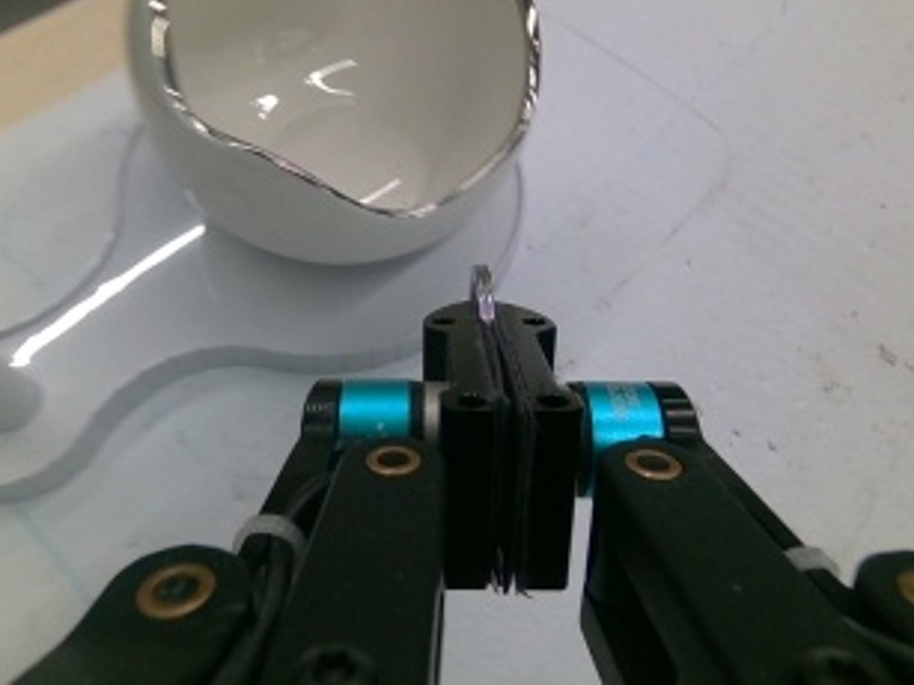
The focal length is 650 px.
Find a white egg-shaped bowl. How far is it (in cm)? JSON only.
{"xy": [331, 105], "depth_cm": 27.0}
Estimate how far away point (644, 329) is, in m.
0.27
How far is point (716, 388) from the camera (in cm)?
25.6
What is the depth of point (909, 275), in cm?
29.4
